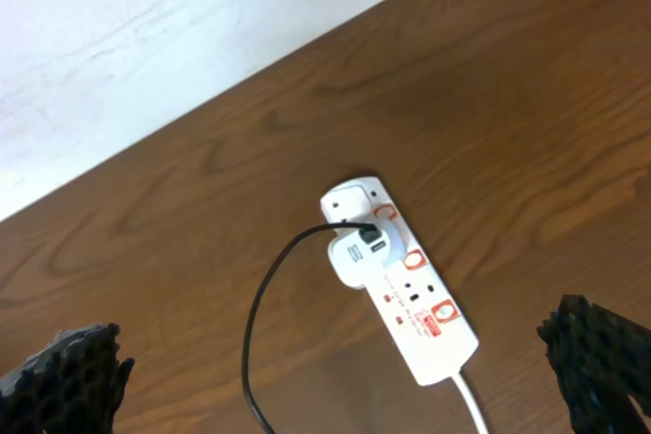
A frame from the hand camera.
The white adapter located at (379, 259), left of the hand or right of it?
right

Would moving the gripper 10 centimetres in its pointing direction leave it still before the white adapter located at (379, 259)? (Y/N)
Y

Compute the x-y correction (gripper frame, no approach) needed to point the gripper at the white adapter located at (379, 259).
5.4 centimetres to the right, then 14.7 centimetres down

